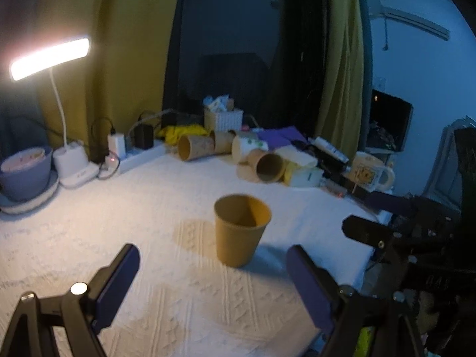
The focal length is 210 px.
Would a student be correct in claiming the camera is closer to the brown paper cup seen at x=191, y=146 than to the plain tan paper cup seen at x=243, y=217? no
In a depth map from this camera where larger values mean farther, would the brown paper cup seen at x=191, y=146 have a larger value than the plain tan paper cup seen at x=243, y=217? yes
